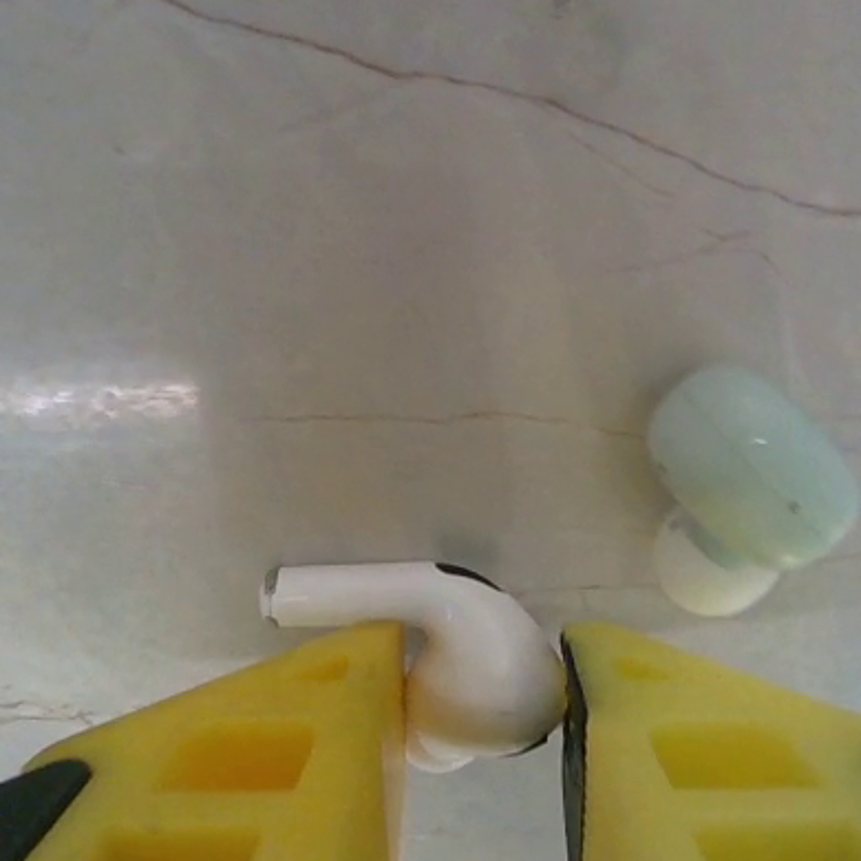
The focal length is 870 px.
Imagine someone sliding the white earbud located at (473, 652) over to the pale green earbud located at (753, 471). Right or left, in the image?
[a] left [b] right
b
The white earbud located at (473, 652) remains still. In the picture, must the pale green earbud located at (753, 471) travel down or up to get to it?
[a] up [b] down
b
